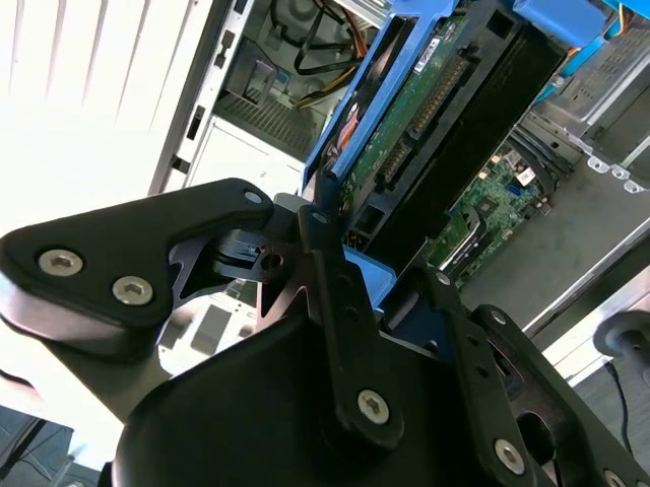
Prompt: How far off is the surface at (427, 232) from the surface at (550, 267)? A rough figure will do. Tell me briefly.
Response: approx 32 cm

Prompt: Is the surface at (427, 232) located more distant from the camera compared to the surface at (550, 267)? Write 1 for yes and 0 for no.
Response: 0

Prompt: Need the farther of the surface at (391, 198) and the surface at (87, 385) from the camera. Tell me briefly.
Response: Farther: the surface at (391, 198)

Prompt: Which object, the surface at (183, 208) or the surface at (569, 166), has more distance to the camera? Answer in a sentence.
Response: I think the surface at (569, 166).

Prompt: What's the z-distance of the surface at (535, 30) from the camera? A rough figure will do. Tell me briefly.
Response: 10 cm.

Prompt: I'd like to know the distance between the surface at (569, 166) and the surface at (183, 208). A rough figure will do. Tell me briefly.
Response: Straight line: 44 cm.

